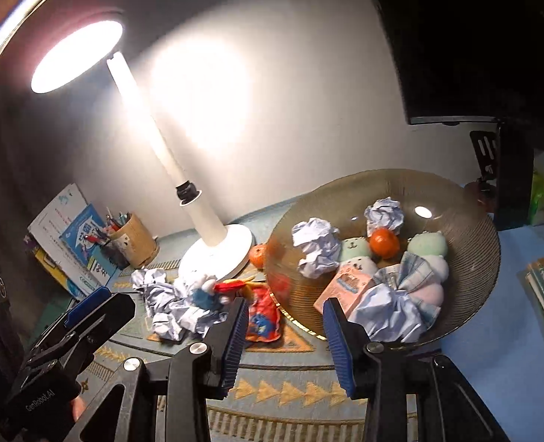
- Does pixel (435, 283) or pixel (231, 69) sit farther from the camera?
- pixel (231, 69)
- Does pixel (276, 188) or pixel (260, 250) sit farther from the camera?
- pixel (276, 188)
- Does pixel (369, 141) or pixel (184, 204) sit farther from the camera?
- pixel (184, 204)
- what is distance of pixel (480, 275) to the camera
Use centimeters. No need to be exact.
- 15 cm
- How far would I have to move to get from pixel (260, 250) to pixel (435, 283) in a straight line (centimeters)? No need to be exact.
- 24 cm
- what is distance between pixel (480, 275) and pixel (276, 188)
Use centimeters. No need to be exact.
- 36 cm
